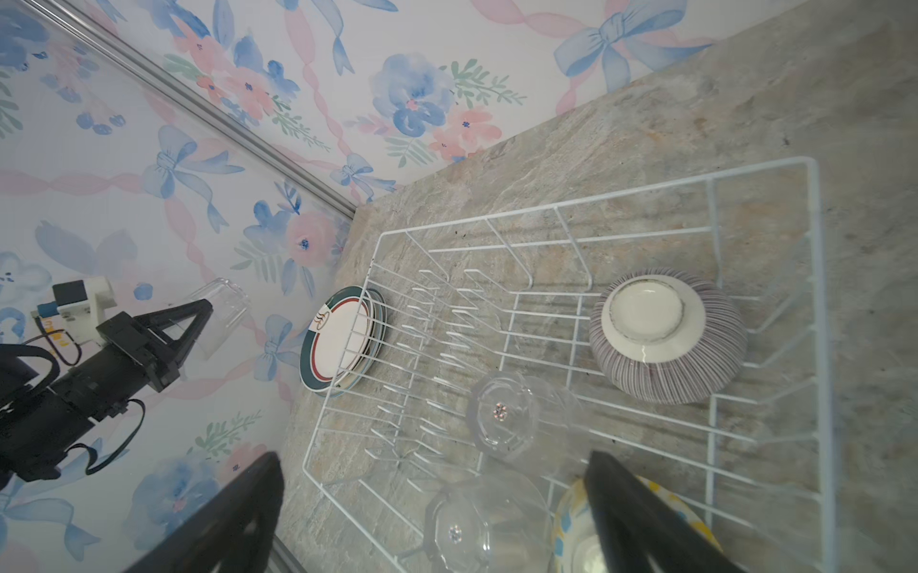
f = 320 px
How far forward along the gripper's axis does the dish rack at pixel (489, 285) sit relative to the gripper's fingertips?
36.2 centimetres

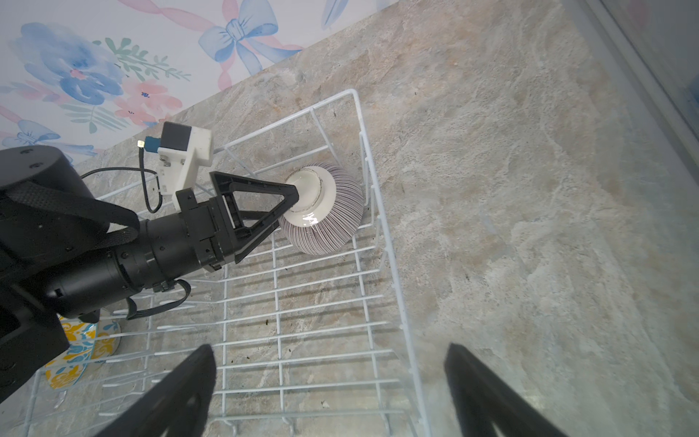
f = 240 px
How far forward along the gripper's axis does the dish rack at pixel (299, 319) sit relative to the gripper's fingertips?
16.7 centimetres

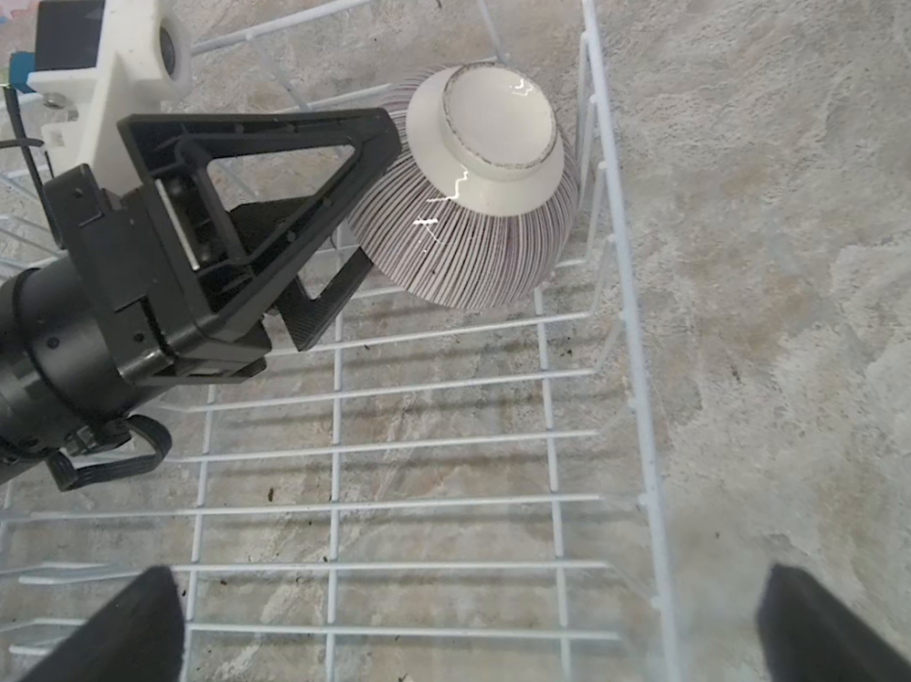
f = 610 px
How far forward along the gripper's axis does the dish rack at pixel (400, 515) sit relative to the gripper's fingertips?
16.6 centimetres

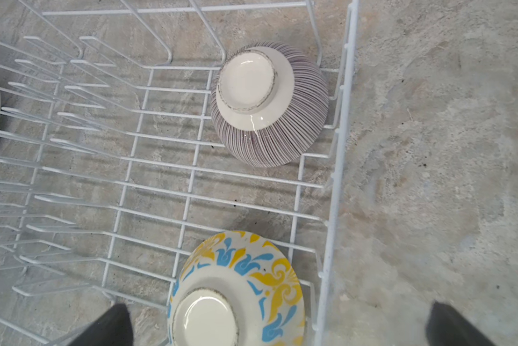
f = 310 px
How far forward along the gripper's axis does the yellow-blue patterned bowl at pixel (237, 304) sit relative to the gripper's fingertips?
9.1 centimetres

